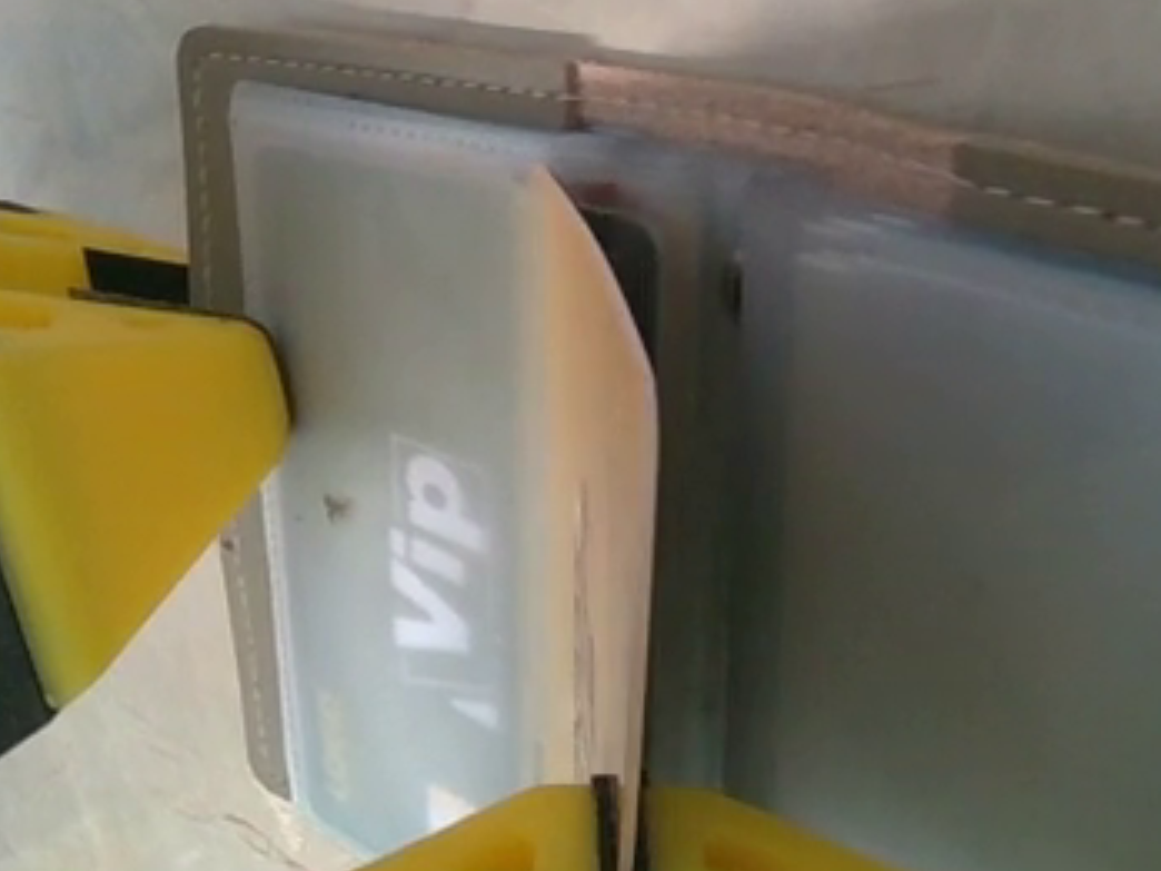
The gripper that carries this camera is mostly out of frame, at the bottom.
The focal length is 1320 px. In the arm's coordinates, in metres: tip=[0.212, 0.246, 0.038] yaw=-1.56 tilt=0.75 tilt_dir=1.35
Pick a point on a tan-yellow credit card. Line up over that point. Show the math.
Tan-yellow credit card: pixel (595, 462)
Where the gripper would land: (825, 712)
Offset right in the picture ~ -0.020 m
Offset up in the picture ~ 0.020 m
Picture right, in the arm's axes = (cos(yaw), sin(yaw)) = (cos(-1.56), sin(-1.56)) = (0.011, -1.000)
Picture up, in the arm's axes = (-sin(yaw), cos(yaw)) = (1.000, 0.011)
Move = offset right * picture right + offset up * picture up = -0.020 * (0.011, -1.000) + 0.020 * (1.000, 0.011) = (0.020, 0.020) m
New position = tip + move = (0.212, 0.246) + (0.020, 0.020) = (0.232, 0.266) m
Distance to move = sqrt(0.020**2 + 0.020**2) = 0.028 m
Lined up before moving (within 0.02 m)? 0.028 >= 0.02, so no
